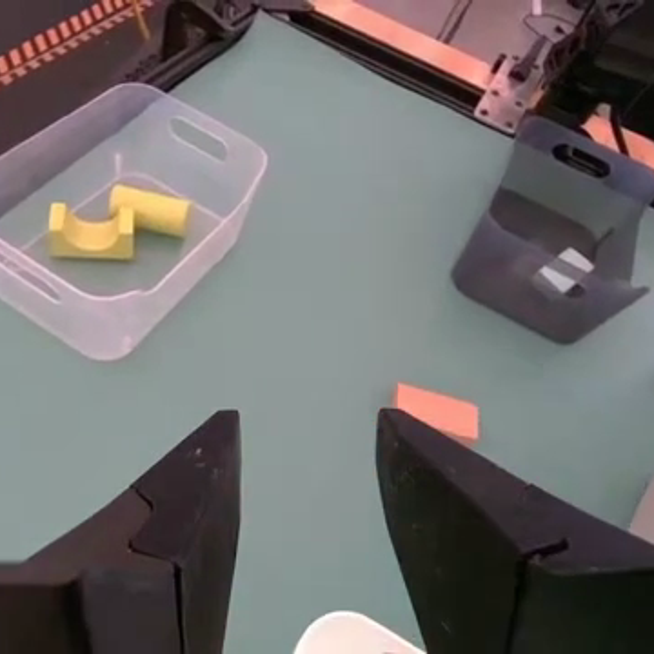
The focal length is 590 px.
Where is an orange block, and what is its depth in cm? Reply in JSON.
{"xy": [438, 409], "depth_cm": 41.8}
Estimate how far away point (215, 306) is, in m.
0.45
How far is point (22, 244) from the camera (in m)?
0.44
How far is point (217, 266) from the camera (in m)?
0.48
